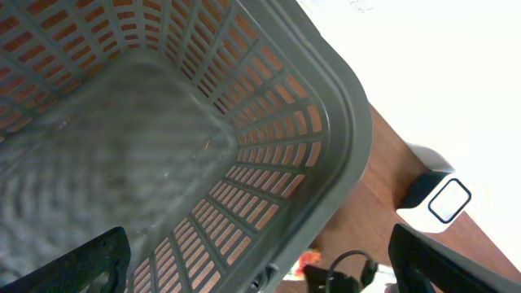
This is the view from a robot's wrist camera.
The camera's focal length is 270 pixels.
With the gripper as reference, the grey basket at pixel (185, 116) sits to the left.
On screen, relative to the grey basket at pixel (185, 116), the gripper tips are lower.
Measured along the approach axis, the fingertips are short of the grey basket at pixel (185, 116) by 13 in.
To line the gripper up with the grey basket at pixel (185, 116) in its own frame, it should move 5 in to the left and 3 in down.
